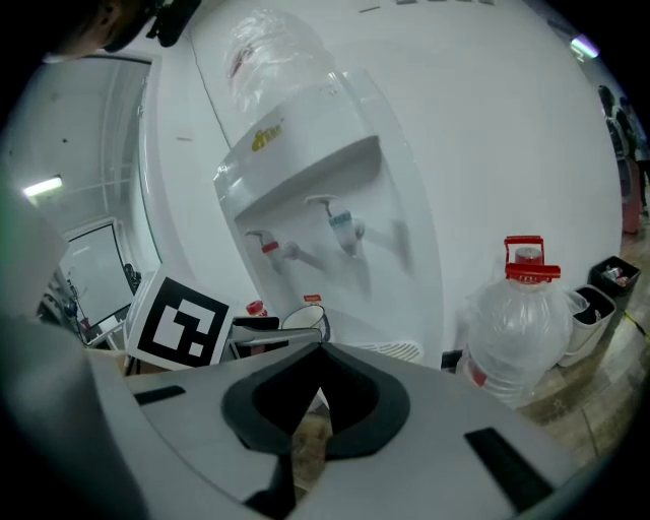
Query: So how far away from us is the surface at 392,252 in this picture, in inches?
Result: 7.4 in
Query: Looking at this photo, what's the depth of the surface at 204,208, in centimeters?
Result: 57.4 cm
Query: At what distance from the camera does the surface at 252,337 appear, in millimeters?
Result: 131 mm
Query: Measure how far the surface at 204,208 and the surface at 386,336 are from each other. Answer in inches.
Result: 32.4 in
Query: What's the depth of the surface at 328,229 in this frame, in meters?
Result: 0.213 m
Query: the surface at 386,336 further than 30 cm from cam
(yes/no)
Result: no
